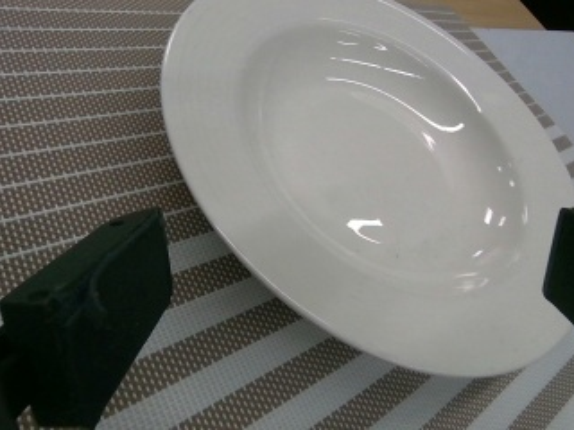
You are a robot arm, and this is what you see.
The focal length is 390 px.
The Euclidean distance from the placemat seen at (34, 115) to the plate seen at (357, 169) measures 5.4 in.
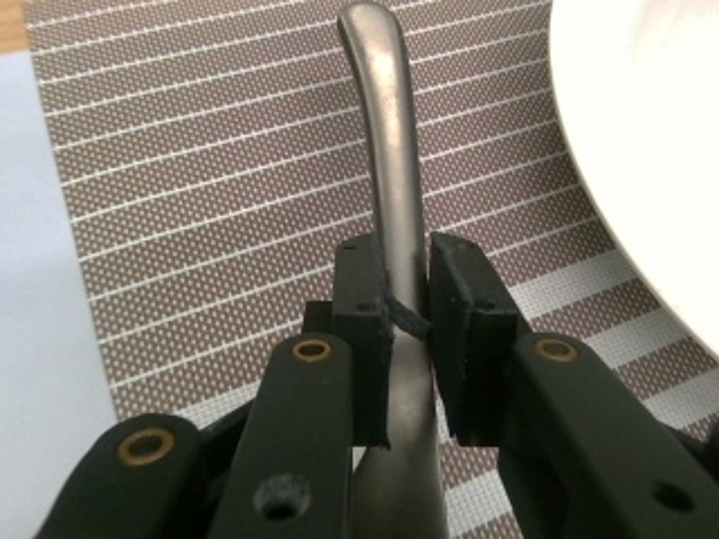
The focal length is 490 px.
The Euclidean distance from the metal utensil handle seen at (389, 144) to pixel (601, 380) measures 2.8 in.
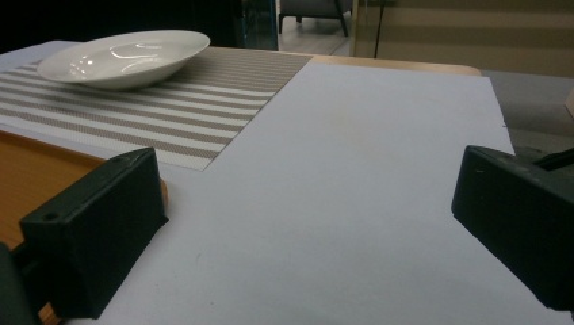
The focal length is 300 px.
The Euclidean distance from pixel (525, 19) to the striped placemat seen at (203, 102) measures 57.8 in.
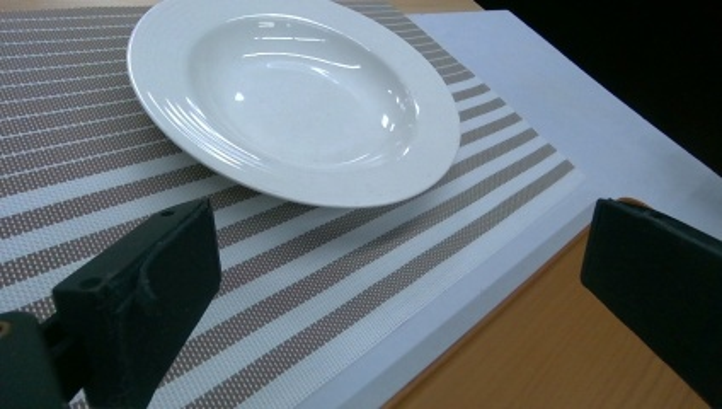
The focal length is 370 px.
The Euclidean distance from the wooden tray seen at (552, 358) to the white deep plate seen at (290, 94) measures 9.4 in.
